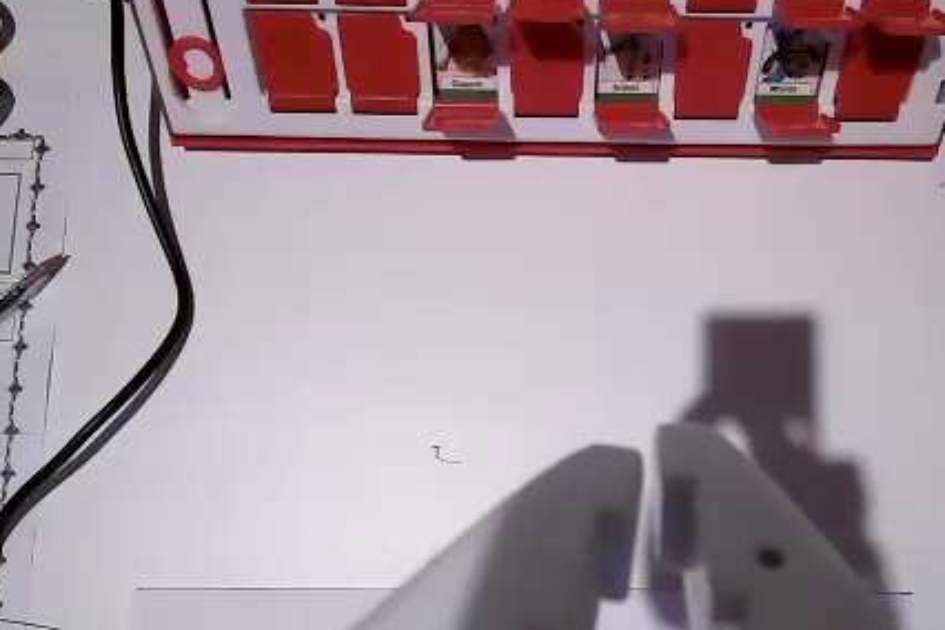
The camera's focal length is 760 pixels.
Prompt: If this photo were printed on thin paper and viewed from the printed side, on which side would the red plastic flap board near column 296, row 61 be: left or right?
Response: left

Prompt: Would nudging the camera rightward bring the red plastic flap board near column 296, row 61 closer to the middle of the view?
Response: no

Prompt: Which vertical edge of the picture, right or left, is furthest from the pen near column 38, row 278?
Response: right

